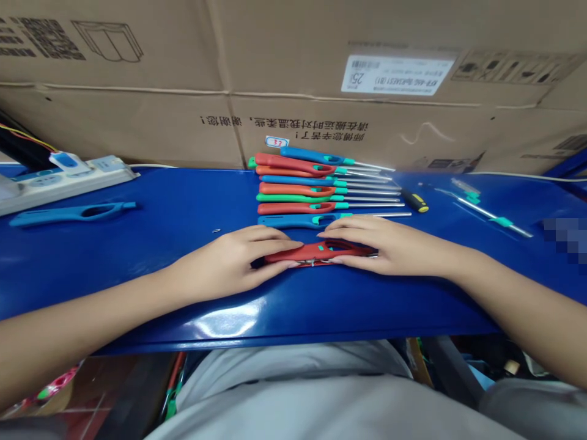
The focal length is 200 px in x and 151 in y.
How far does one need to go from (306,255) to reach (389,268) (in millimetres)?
98

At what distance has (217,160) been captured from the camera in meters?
0.417

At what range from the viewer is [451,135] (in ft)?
1.183

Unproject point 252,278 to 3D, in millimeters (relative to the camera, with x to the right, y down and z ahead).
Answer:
(-43, 81, 208)

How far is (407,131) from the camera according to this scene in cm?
35.2

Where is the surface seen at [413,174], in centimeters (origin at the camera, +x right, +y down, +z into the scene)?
(27.4, -13.8, 43.9)

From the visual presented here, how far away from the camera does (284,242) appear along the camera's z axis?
0.223 m

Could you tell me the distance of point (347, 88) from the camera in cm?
28.4

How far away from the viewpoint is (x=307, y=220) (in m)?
0.309

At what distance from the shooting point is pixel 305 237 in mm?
285

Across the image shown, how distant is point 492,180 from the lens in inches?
18.44

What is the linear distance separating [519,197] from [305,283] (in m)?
0.672

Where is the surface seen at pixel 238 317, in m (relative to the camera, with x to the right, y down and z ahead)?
(-0.068, 0.160, 0.247)

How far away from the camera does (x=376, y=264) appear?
8.89 inches
